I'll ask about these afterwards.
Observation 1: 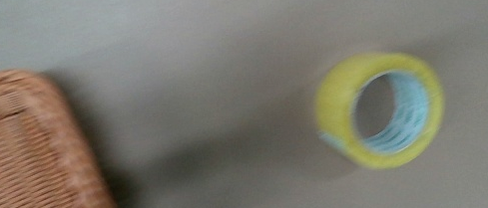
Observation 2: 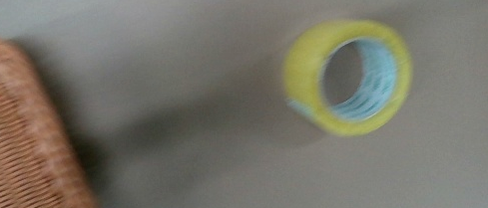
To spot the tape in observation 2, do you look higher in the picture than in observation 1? yes
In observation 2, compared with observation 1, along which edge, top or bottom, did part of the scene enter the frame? bottom
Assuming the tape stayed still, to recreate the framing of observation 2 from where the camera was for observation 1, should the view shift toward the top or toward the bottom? toward the bottom
